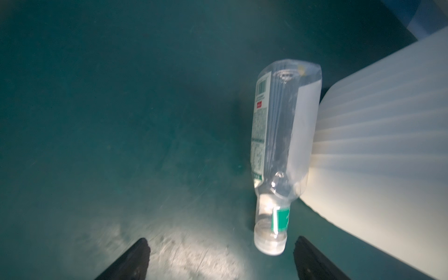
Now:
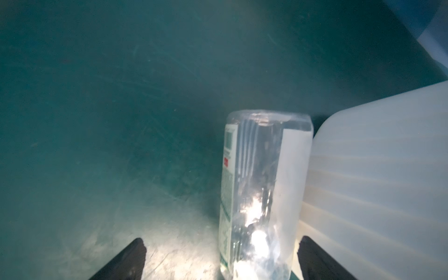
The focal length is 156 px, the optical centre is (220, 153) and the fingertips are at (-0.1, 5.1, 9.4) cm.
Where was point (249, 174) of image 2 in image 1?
[278, 109]
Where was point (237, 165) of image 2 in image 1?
[269, 101]
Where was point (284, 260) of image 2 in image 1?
[297, 183]
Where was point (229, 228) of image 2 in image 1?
[263, 148]
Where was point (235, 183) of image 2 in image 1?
[269, 115]
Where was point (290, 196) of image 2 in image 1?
[304, 136]
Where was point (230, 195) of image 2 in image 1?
[264, 124]
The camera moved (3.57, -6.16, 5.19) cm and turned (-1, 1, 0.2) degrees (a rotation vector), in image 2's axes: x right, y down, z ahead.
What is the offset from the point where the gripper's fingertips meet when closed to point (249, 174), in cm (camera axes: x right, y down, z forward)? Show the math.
In image 1: (278, 109)
Lens distortion: small, but non-square pixels can throw off triangulation
Estimated depth ≈ 11.1 cm
Right of the camera = (x - centre x) · depth / focal length = (249 - 220) · 11.1 / 156 = 2.1 cm
Down from the camera = (y - centre y) · depth / focal length = (174 - 153) · 11.1 / 156 = 1.5 cm
Offset = (right, down, depth) - fingertips = (2.1, 1.5, 11.1) - (-0.1, 5.1, 9.4) = (2.2, -3.6, 1.7) cm
Between the fingers? no
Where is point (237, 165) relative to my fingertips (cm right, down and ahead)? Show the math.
In image 1: (269, 101)
Lens distortion: small
Corrected for the turn = (269, 101) rotated by (1, -1, -0.2) degrees = (266, 98)
Shift in y = 98 - 165 = -67 px
Pixels from centre = 98 - 153 = -55 px
Depth = (focal length · move down - pixels from centre · move ahead) / shift = (156 · (-6.16) - (-55) · 5.19) / (-67) = (-960.96 - (-285.45)) / (-67) = -675.51 / (-67) = 10.1 cm
Right of the camera = (x - centre x) · depth / focal length = (237 - 220) · 10.1 / 156 = 1.1 cm
Down from the camera = (y - centre y) · depth / focal length = (165 - 153) · 10.1 / 156 = 0.8 cm
Offset = (right, down, depth) - fingertips = (1.1, 0.8, 10.1) - (-0.1, 5.1, 9.4) = (1.2, -4.3, 0.7) cm
Between the fingers? no
